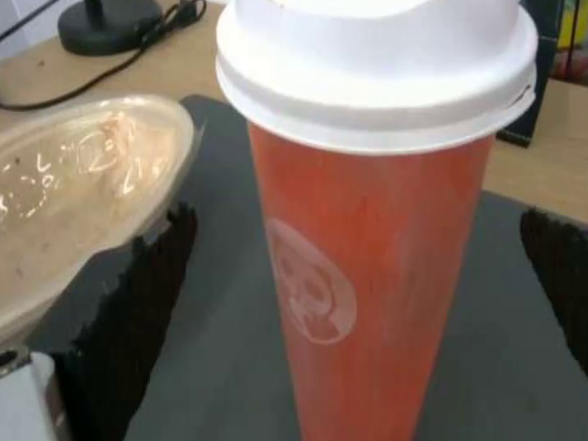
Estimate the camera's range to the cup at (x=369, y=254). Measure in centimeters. 9.7
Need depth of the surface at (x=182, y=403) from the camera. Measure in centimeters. 24.0
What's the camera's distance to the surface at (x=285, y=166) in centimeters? 9.3
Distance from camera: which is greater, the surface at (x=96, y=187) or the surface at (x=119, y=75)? surface at (x=119, y=75)
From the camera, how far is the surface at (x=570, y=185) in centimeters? 36.2
